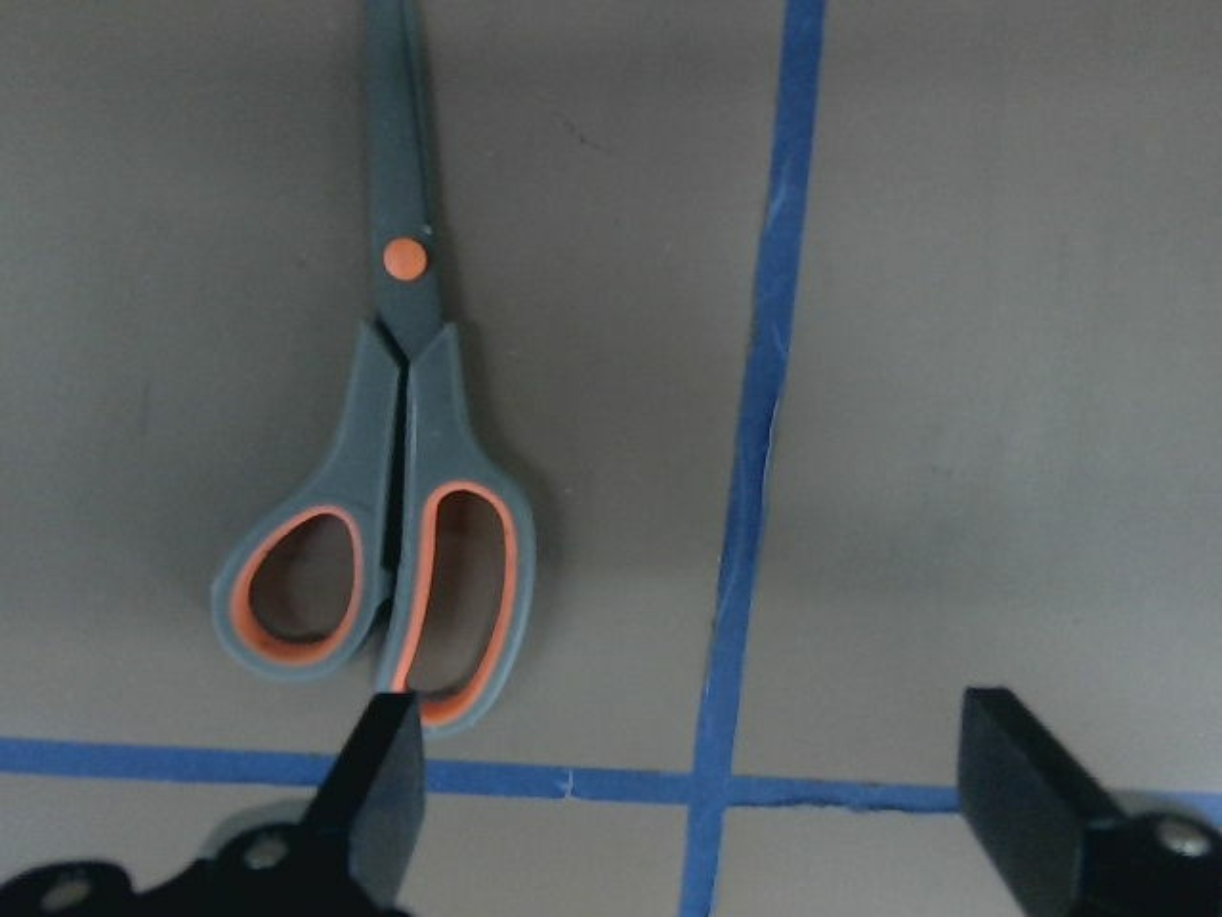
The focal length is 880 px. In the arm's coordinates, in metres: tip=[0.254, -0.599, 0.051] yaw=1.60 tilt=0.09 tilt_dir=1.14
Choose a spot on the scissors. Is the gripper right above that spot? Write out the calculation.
Scissors: pixel (405, 449)
Going straight down, the gripper lands at: (651, 669)
Gap right in the picture: about -0.056 m
Gap up in the picture: about 0.054 m
Picture right, in the arm's axes = (cos(yaw), sin(yaw)) = (cos(1.60), sin(1.60)) = (-0.029, 1.000)
Picture up, in the arm's axes = (-sin(yaw), cos(yaw)) = (-1.000, -0.029)
Move = gap right * picture right + gap up * picture up = -0.056 * (-0.029, 1.000) + 0.054 * (-1.000, -0.029) = (-0.052, -0.058) m
New position = tip + move = (0.254, -0.599) + (-0.052, -0.058) = (0.202, -0.657) m
Length of the move = sqrt((-0.052)^2 + (-0.058)^2) = 0.078 m
Lined up (within 0.02 m)? 0.078 >= 0.02, so no
